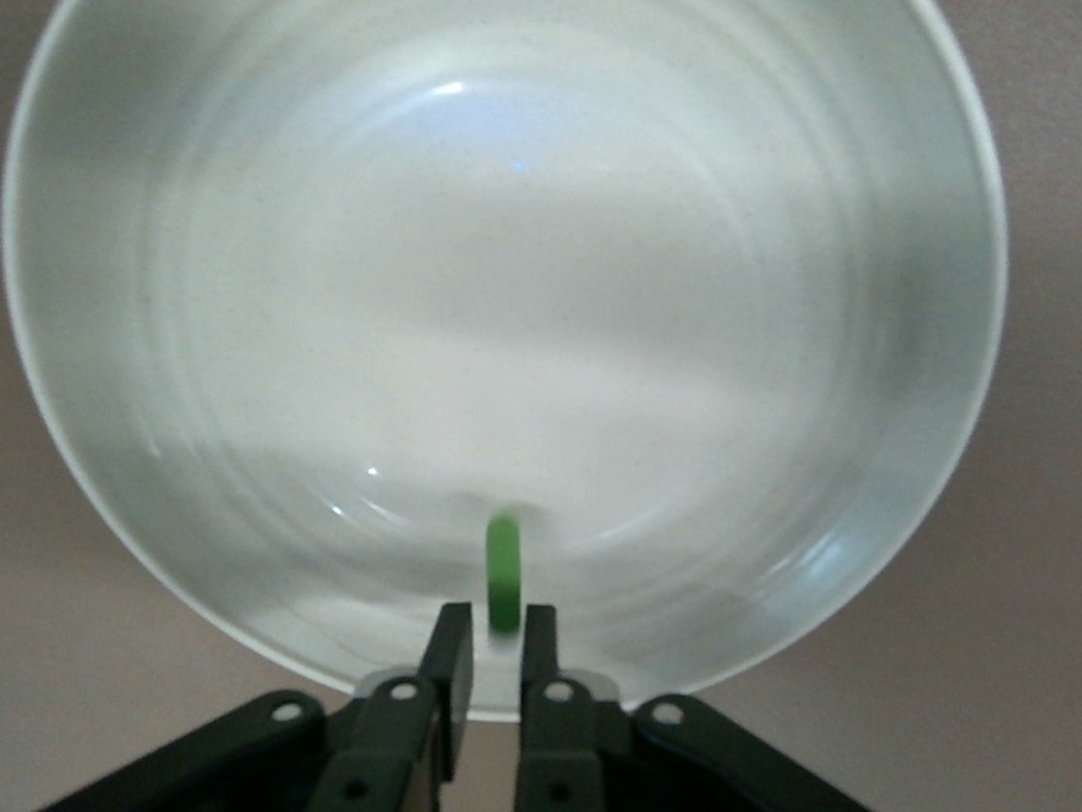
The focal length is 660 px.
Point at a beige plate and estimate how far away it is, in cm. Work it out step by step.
Position in the image: (509, 254)
Edge pixels: (22, 361), (993, 361)
Apparent span = 993 − 22 = 971 px
Real span ≈ 19.5 cm
Depth = focal length × real span / apparent span = 660 × 19.5 / 971 = 13.3 cm
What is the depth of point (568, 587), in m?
0.175
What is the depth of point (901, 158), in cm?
12.0
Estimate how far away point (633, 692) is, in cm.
15.2
